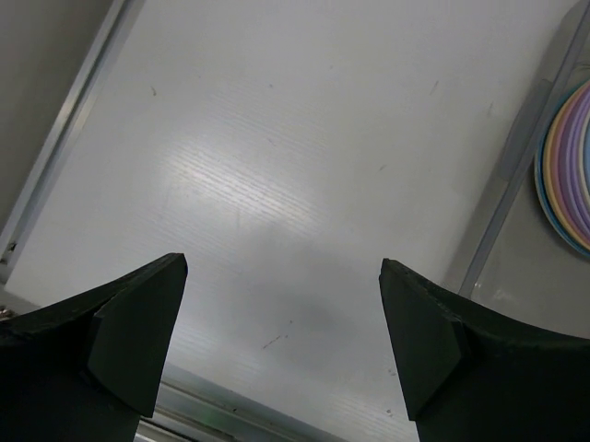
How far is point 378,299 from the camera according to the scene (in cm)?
37.0

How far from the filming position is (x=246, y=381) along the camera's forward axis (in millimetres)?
363

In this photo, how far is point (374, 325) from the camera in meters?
0.37

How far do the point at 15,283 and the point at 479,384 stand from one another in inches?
16.59

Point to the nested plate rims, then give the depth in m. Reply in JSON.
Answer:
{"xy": [564, 175], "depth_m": 0.328}

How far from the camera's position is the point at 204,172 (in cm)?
36.0

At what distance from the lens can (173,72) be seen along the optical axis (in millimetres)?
359

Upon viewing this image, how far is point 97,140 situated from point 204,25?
6.17 inches

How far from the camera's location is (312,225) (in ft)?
1.20

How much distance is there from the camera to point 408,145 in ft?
1.22

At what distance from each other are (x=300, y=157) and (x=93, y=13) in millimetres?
250

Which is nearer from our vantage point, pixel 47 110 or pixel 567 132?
pixel 567 132

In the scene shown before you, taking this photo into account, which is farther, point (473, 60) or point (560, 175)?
point (473, 60)

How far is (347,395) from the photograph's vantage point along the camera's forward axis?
36.9cm

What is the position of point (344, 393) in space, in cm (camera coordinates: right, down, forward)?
(5.0, 17.3, 36.9)

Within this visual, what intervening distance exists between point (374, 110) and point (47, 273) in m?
0.37

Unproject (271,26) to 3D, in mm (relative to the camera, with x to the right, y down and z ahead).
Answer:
(-24, -201, 365)

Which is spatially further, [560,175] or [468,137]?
[468,137]
